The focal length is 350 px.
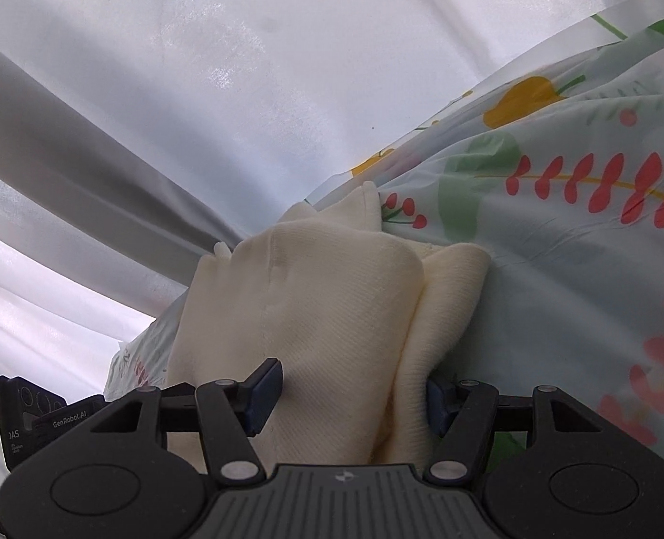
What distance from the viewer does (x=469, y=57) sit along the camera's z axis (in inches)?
10.03

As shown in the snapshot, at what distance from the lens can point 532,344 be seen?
12.6 centimetres

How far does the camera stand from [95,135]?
0.322 m

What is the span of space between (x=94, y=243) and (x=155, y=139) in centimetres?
22.2

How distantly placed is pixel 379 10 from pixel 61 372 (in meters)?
0.993

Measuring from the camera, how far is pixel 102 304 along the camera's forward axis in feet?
2.015

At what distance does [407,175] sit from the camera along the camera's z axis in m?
0.243

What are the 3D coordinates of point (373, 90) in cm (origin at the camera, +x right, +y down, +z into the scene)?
(3.7, -16.5, 29.7)

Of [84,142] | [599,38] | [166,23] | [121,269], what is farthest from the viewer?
[121,269]

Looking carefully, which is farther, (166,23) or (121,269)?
(121,269)

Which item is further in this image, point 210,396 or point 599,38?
point 599,38

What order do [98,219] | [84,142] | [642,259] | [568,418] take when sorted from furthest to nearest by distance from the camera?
[98,219] > [84,142] > [642,259] > [568,418]

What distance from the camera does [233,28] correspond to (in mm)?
246

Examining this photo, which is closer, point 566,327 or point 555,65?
point 566,327

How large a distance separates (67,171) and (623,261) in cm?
50.8

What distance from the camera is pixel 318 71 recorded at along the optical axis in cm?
28.4

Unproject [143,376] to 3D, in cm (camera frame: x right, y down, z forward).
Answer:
(-29.7, 16.3, 48.6)

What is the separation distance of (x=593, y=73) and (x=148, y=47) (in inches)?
14.17

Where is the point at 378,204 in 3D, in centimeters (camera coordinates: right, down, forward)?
(3.1, -4.4, 23.9)

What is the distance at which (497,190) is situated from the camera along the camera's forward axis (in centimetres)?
16.9

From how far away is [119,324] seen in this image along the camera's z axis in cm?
66.9

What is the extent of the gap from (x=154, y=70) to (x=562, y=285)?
0.357 meters

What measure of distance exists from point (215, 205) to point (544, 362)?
38.3 centimetres
